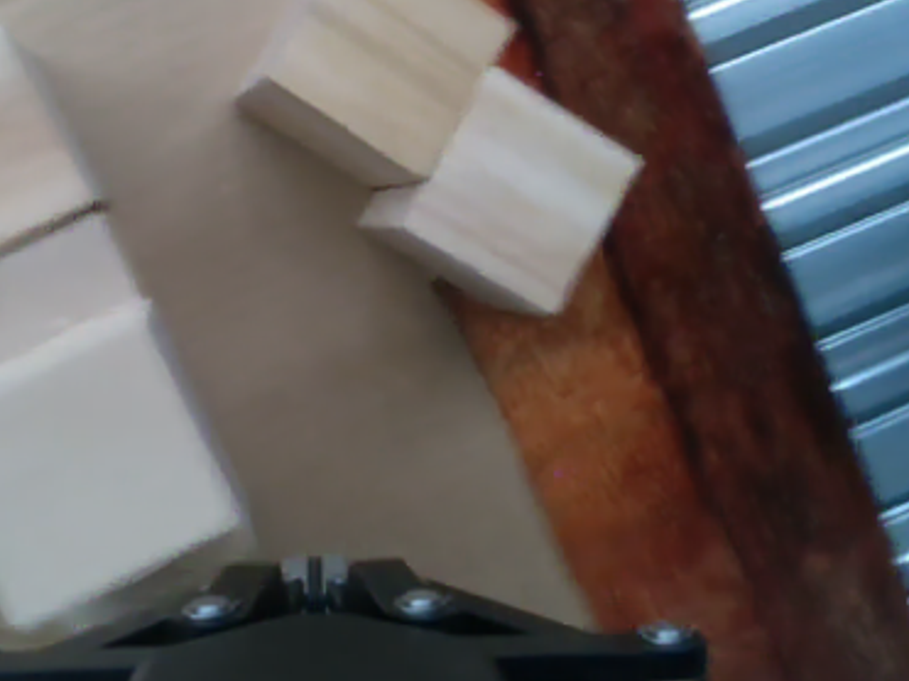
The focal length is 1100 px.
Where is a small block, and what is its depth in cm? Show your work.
Position in the image: (385, 45)
Edge pixels: (291, 8), (462, 109)
Apparent size = √((462 - 291)² + (109 - 8)²) = 199 px
Real size ≈ 6.2 cm
Distance = focal length · real size / apparent size = 1100 · 6.2 / 199 = 34.3 cm
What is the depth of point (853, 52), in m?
0.435
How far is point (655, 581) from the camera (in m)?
0.439
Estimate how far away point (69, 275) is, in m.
0.326
